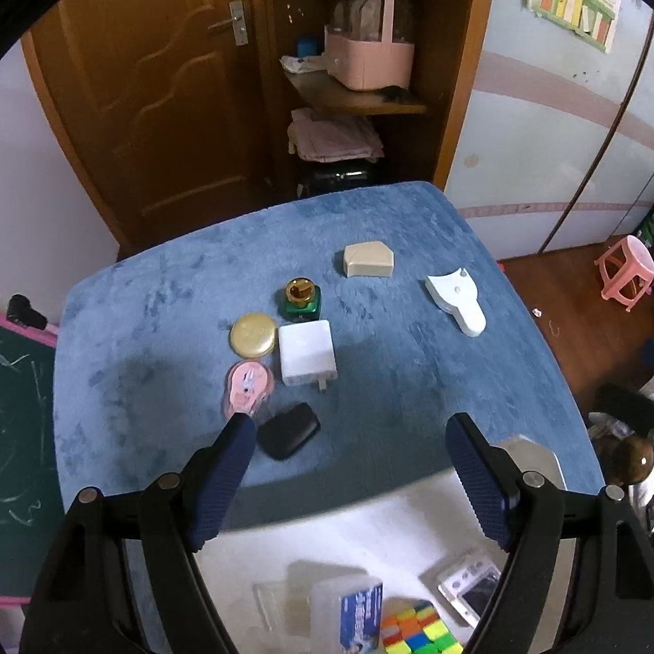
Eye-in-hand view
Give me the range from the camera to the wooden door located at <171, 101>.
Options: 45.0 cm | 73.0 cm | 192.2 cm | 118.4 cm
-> 73.0 cm
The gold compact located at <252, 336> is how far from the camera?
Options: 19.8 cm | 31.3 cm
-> 31.3 cm
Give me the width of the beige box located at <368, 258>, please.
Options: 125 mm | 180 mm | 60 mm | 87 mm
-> 60 mm
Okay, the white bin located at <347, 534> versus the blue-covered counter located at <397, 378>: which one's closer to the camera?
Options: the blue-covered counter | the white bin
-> the white bin
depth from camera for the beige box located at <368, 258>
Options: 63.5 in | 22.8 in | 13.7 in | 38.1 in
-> 13.7 in
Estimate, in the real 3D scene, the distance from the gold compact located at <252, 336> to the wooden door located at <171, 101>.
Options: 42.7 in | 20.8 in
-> 42.7 in
